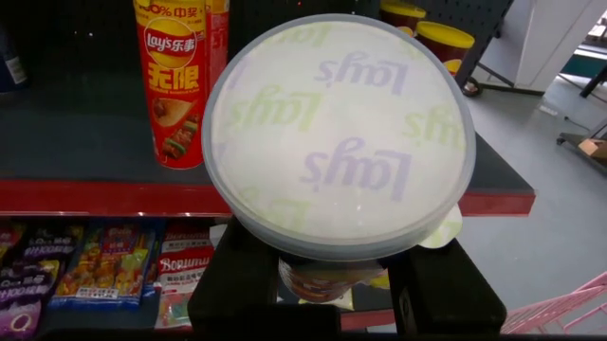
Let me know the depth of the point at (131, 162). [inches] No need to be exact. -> It's 16 inches away.
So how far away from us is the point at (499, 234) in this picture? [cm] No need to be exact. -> I'd estimate 185 centimetres.
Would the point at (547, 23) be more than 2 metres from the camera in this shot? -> yes
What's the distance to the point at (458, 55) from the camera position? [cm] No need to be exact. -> Maybe 36 centimetres.
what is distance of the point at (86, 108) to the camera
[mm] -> 471 millimetres or so.
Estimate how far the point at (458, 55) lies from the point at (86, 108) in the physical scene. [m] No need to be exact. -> They're about 0.52 metres apart.
